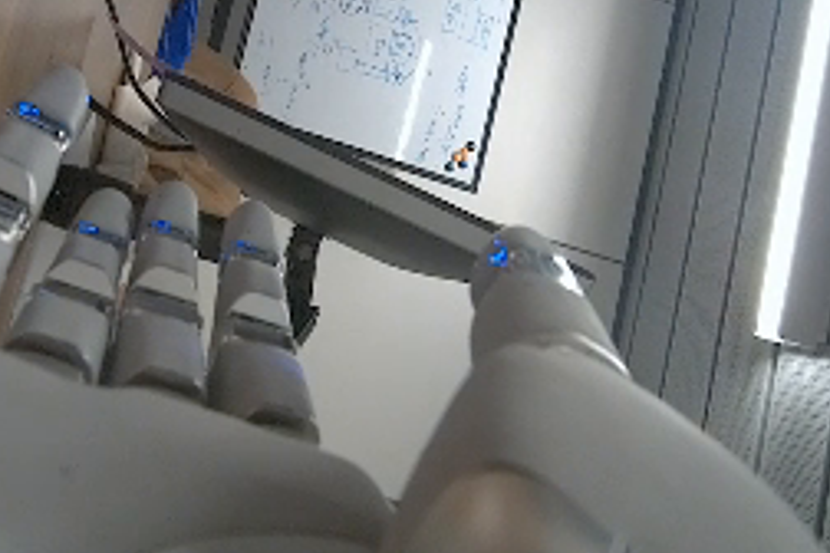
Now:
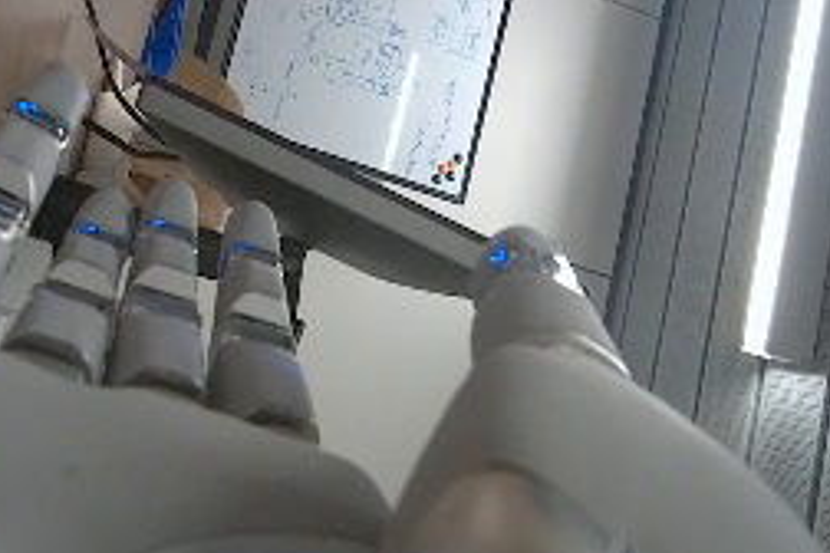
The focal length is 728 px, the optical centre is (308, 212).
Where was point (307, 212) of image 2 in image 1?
[320, 201]
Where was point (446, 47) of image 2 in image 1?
[458, 34]
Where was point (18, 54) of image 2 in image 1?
[47, 55]
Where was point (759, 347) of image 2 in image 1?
[772, 332]
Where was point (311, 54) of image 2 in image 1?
[324, 44]
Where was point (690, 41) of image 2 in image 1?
[704, 27]
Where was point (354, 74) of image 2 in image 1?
[367, 63]
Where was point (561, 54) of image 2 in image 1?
[574, 41]
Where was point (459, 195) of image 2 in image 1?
[471, 183]
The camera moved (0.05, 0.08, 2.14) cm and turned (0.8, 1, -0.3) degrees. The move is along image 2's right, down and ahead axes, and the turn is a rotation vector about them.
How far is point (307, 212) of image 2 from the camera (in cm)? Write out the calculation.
Match in image 1: (320, 201)
Lens distortion: small
Without the rotation = (320, 201) rotated by (-0.8, -1, 0.3) degrees = (307, 211)
Shift in y = 211 − 212 = -1 px, too small to triangulate
Depth by eye ≈ 56.1 cm
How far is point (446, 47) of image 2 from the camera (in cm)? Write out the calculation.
Match in image 1: (458, 34)
Lens distortion: small, but non-square pixels can throw off triangulation
Depth by eye ≈ 218.1 cm
